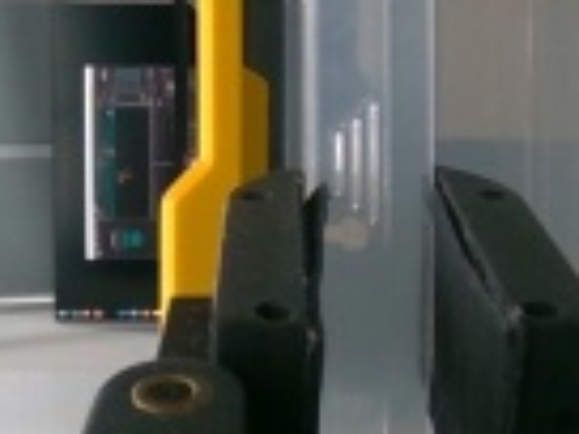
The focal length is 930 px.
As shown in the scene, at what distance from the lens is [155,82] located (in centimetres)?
169.0

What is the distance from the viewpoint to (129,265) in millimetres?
1721

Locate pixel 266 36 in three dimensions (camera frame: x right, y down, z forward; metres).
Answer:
(-0.005, -0.039, 0.200)

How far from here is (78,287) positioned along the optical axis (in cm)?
172.7

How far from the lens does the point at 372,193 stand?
9.2cm

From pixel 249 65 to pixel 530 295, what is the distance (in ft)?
0.424

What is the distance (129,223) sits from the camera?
170.9 cm

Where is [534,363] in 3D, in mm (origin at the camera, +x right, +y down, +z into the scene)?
(20, 12, 77)

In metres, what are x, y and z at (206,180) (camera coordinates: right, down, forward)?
(-0.018, -0.008, 0.195)

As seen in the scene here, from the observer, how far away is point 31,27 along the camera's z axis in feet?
6.346

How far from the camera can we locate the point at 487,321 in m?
0.081

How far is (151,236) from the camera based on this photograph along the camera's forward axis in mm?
1710

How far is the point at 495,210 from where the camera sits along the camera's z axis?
93 millimetres
